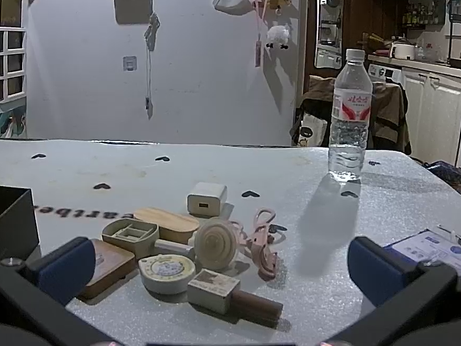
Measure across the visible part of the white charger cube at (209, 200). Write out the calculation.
True size ≈ 5.2 cm
Endpoints: (186, 198), (225, 202)
Size in the image = √((225 - 186)² + (202 - 198)²) = 39 px
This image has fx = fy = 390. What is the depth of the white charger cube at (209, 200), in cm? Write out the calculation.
Distance = focal length · true size / size in the image = 390 · 5.2 / 39 = 52.0 cm
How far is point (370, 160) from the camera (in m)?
0.768
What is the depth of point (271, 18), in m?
1.447
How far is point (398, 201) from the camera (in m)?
0.568
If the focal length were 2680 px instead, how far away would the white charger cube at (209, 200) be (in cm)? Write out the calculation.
Distance = focal length · true size / size in the image = 2680 · 5.2 / 39 = 357.3 cm
